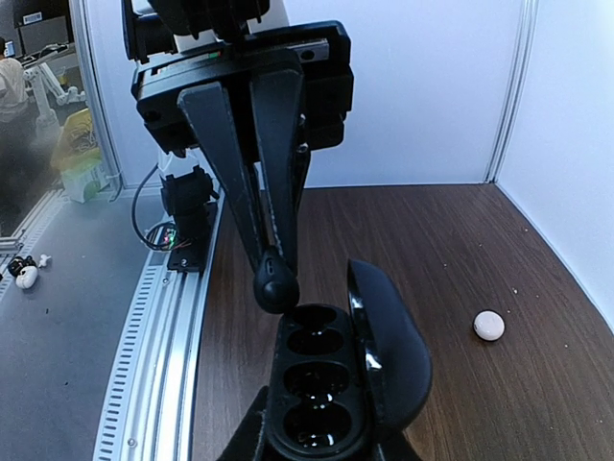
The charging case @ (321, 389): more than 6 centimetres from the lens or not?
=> yep
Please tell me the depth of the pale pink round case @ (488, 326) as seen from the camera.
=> Looks like 42.2 centimetres.
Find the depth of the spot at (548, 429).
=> Looks like 29.6 centimetres.
